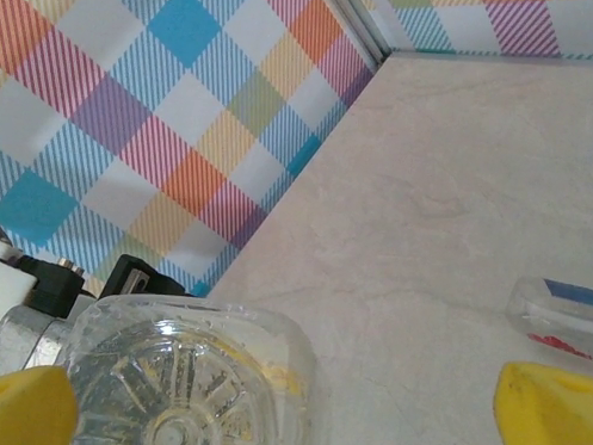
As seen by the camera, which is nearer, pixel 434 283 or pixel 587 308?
pixel 587 308

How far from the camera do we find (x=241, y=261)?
2.592 ft

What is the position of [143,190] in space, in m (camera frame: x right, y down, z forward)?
(-0.244, -0.052, 0.738)

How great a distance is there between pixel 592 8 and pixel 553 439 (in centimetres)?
64.2

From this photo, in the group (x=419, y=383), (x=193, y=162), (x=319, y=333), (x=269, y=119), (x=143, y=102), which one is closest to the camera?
(x=419, y=383)

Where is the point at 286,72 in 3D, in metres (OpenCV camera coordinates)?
(-0.017, -0.266, 0.822)

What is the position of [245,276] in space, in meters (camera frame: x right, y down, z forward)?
(-0.084, 0.087, 0.767)

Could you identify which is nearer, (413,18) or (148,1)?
(148,1)

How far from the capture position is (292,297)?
2.232 feet

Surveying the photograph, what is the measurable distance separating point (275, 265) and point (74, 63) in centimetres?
41.0

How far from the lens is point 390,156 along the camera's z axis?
719 mm

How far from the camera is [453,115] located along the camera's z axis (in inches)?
27.11

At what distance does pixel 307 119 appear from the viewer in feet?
2.892

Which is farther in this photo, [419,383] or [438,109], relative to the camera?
[438,109]

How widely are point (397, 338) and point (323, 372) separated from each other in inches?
4.06

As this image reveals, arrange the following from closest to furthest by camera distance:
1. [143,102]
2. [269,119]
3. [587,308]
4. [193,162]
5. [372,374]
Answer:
[587,308]
[372,374]
[143,102]
[193,162]
[269,119]

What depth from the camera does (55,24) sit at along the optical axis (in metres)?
0.596

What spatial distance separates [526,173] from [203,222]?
1.670ft

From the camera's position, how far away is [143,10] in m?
0.653

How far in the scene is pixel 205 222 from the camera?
824 mm

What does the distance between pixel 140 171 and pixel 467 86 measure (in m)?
0.515

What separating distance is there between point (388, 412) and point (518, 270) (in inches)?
8.10

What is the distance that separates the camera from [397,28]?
824 millimetres
